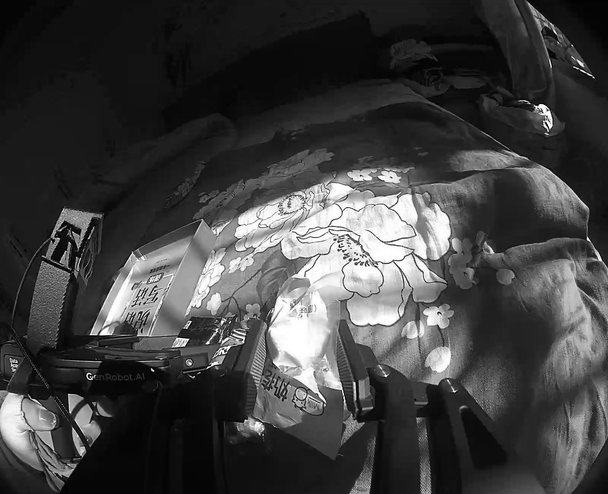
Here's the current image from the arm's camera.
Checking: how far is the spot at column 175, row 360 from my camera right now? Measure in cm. 12.1 cm
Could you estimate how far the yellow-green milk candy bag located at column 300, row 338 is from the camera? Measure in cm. 11.8 cm
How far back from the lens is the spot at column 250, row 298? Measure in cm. 20.6 cm
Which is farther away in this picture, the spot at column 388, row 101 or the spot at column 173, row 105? the spot at column 173, row 105
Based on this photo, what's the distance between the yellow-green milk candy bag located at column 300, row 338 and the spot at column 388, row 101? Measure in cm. 79.0 cm
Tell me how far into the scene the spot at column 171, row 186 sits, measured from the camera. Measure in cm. 61.6 cm
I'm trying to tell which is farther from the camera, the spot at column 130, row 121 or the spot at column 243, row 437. the spot at column 130, row 121
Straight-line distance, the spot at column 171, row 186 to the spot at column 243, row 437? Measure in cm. 71.3 cm
